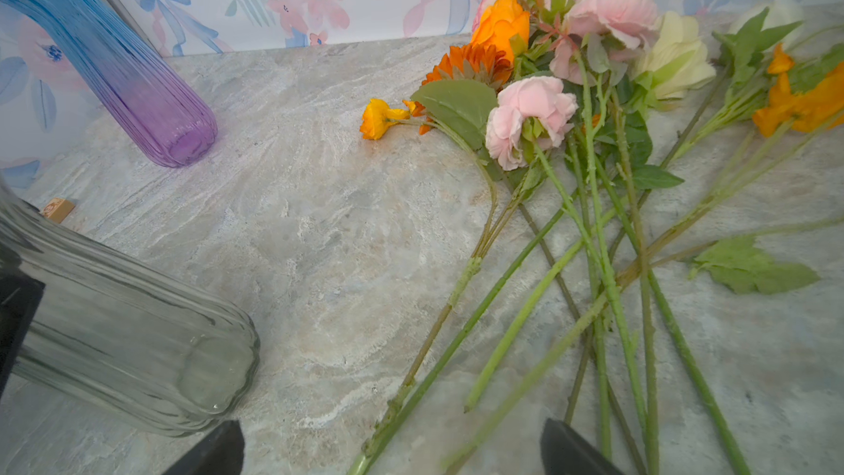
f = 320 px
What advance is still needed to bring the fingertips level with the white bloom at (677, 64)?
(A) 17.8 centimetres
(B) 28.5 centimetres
B
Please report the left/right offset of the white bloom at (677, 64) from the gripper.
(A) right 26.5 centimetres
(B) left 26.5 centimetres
A
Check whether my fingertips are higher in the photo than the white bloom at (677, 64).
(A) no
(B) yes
A
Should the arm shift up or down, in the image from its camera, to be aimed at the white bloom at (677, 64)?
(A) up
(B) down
A
